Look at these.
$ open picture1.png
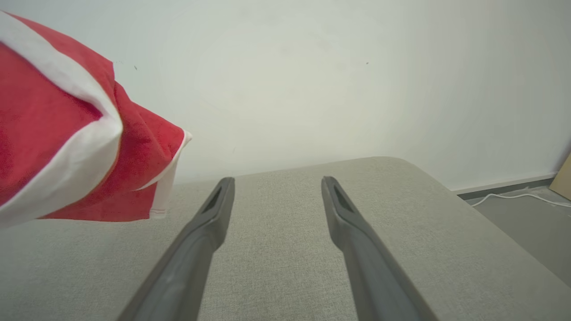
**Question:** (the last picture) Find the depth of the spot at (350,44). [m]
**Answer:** Around 0.515 m

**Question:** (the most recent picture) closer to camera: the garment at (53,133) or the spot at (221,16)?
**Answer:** The garment at (53,133)

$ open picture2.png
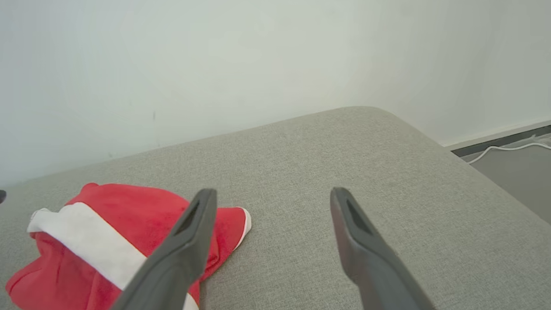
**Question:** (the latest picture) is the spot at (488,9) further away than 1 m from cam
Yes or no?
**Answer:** No

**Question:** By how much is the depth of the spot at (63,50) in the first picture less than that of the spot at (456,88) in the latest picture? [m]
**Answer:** 0.618 m

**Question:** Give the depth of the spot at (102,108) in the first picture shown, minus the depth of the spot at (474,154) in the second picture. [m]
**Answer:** -0.777 m

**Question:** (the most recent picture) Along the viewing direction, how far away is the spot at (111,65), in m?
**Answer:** Around 0.510 m

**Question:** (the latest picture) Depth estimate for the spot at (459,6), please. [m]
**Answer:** Around 0.613 m

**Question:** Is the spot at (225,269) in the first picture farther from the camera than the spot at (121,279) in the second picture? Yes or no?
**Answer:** Yes

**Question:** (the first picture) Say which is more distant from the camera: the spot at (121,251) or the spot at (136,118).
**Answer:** The spot at (121,251)

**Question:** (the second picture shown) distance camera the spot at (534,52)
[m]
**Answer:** Around 0.736 m

